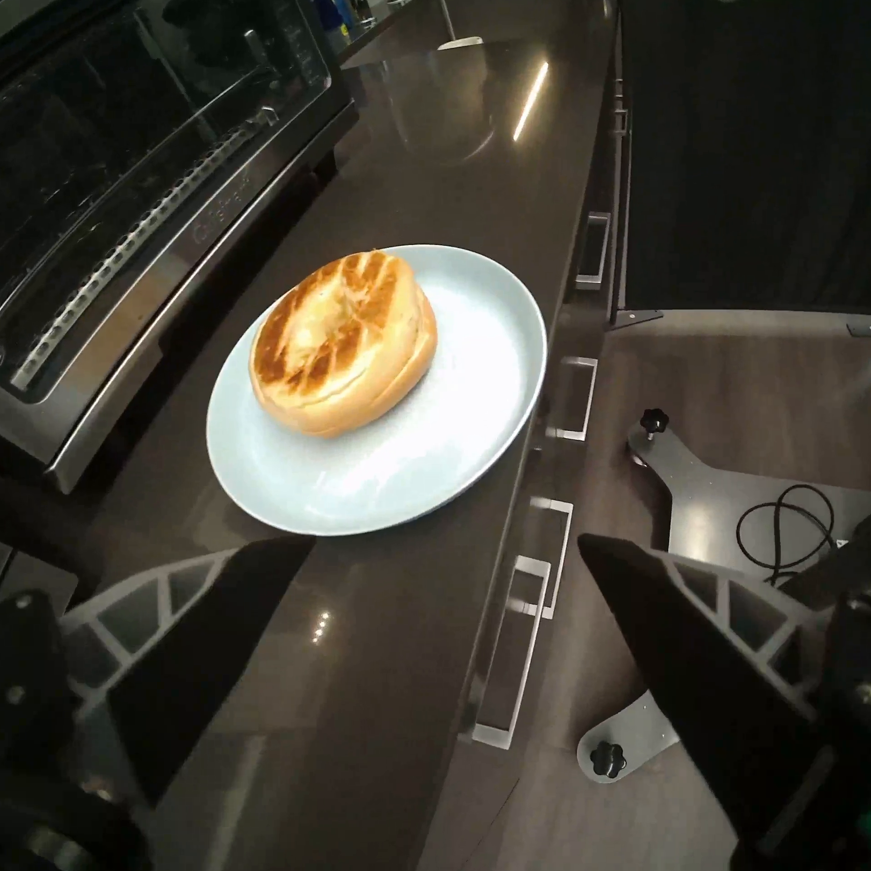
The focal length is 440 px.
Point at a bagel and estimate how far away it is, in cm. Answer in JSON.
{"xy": [344, 345], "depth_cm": 20.1}
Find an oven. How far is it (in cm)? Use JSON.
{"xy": [78, 142], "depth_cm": 19.0}
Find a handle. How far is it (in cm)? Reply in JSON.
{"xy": [606, 220], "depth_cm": 43.8}
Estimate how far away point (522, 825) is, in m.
0.713
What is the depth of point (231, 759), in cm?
15.6
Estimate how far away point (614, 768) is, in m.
0.624
